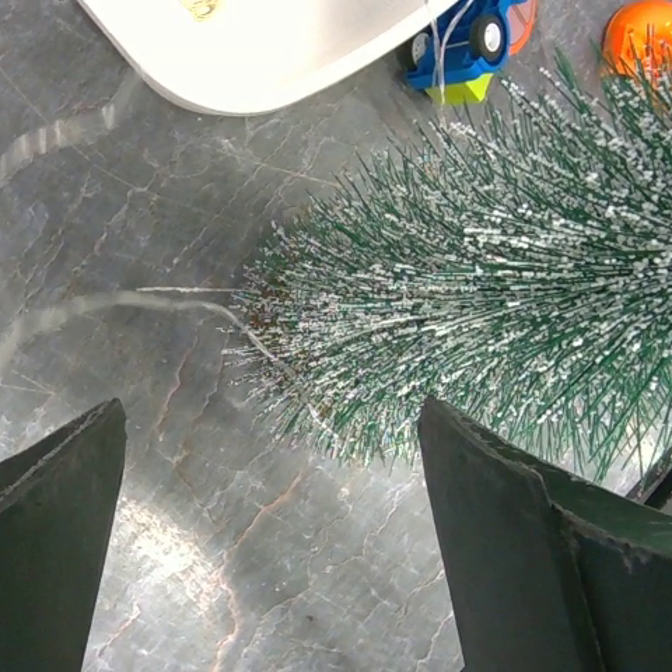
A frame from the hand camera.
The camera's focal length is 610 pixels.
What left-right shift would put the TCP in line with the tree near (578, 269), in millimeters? Roughly 75 millimeters to the right.
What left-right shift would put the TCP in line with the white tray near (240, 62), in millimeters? Roughly 21 millimeters to the left.
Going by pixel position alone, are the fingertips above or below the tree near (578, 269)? The fingertips appear below the tree near (578, 269) in the photo.
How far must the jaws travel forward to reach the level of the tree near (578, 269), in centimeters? 2.6 centimeters ahead.
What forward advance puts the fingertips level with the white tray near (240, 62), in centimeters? Roughly 27.7 centimeters ahead of the tips.
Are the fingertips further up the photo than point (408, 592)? Yes.
